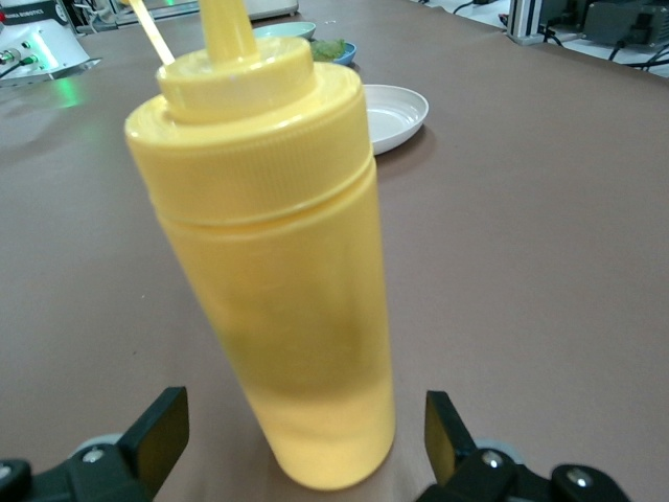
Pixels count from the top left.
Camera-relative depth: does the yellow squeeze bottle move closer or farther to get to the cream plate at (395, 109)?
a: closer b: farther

b

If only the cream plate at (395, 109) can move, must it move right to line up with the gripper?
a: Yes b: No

b

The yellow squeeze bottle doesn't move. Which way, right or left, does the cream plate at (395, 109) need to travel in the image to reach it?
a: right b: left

b

